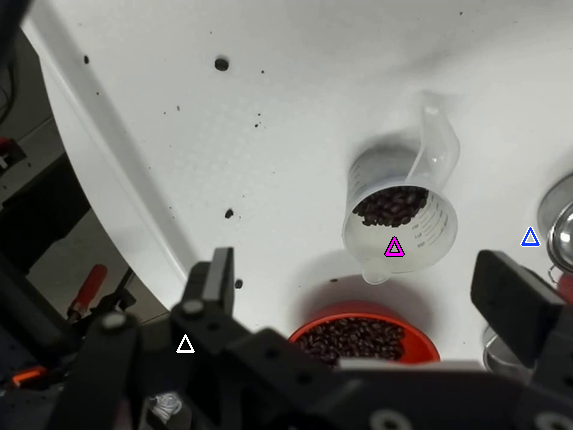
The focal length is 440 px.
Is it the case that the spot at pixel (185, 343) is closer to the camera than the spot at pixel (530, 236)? yes
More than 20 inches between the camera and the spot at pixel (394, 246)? no
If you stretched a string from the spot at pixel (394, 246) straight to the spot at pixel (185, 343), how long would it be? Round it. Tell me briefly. That's roughly 12 inches.
